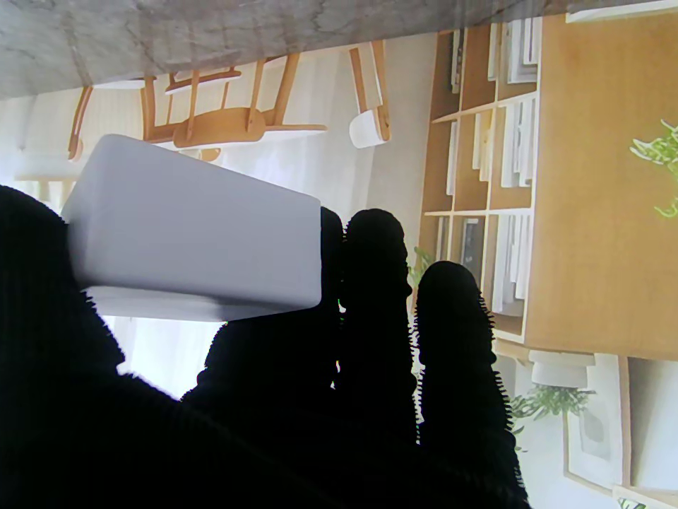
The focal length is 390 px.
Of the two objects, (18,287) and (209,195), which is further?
(209,195)

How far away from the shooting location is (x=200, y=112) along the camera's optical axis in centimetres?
59.1

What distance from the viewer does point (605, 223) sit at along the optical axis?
1.365 feet

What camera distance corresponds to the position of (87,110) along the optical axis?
2.141ft

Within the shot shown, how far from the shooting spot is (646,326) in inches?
16.26

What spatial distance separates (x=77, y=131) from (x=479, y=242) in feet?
2.296

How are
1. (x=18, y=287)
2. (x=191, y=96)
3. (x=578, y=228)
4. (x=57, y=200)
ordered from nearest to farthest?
(x=18, y=287) < (x=578, y=228) < (x=191, y=96) < (x=57, y=200)

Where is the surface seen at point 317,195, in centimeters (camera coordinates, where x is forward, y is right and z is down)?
(50.7, -3.0, -7.7)

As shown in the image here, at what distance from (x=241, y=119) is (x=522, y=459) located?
0.554 m

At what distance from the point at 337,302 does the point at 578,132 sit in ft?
1.404

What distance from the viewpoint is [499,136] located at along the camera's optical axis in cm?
45.3

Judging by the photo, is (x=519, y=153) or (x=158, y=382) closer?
(x=519, y=153)

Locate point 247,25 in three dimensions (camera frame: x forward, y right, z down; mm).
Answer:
(448, -109, -271)

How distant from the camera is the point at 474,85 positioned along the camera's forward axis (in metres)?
0.469

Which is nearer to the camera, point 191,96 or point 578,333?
point 578,333

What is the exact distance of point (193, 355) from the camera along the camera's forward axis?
1.739ft

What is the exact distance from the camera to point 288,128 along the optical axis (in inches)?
20.91

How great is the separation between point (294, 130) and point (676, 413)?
519 millimetres

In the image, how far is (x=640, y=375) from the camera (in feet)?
1.377

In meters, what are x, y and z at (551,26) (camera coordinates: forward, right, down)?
(0.455, 0.228, -0.247)

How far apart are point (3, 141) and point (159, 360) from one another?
58.2 centimetres

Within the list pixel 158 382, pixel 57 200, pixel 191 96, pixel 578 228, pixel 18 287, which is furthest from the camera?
pixel 57 200

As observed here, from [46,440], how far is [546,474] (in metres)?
0.514
